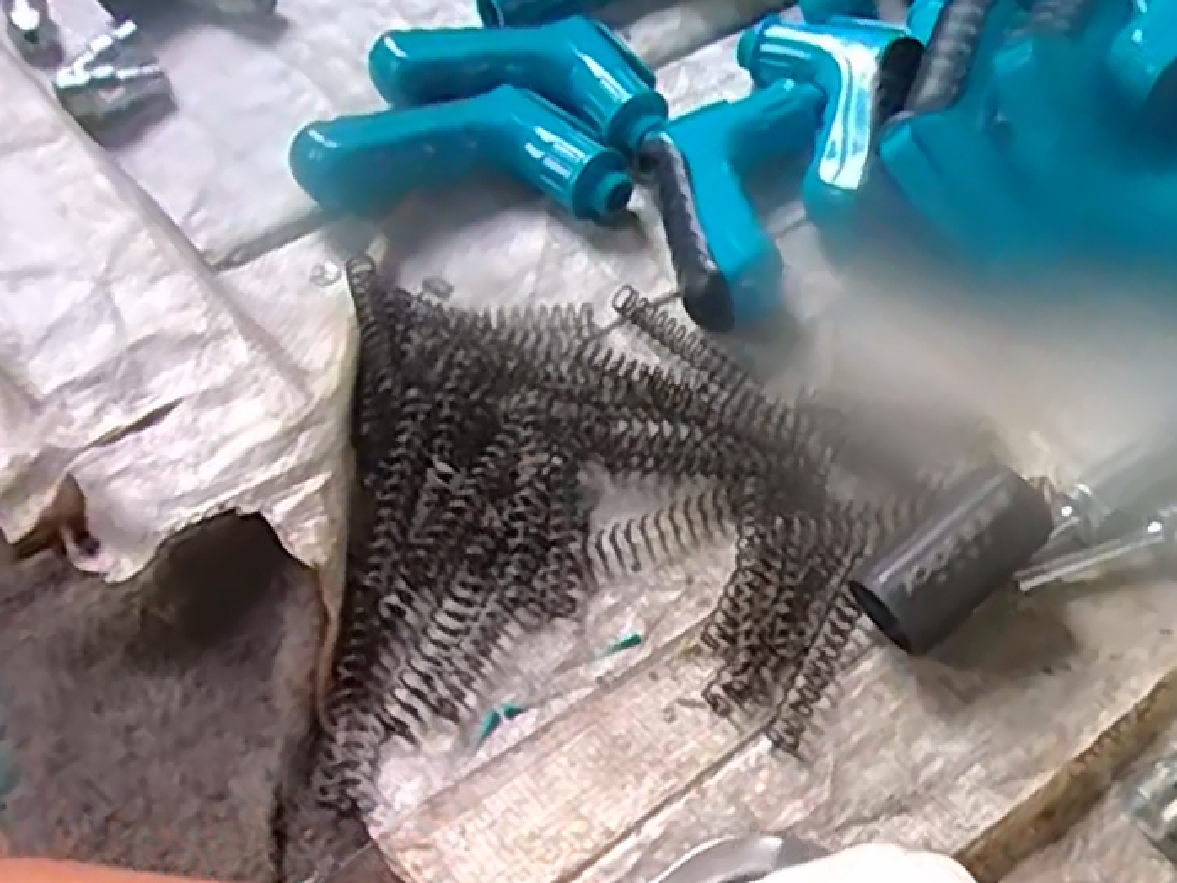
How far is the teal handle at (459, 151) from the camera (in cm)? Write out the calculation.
Opposite edges: (290, 151), (627, 160)
True span ≈ 15.2 cm
Span in pixels = sqrt((627 - 290)^2 + (160 - 151)^2) = 337 px
Focal length ≈ 1120 px
Depth = focal length * true span / span in pixels = 1120 * 15.2 / 337 = 50.5 cm
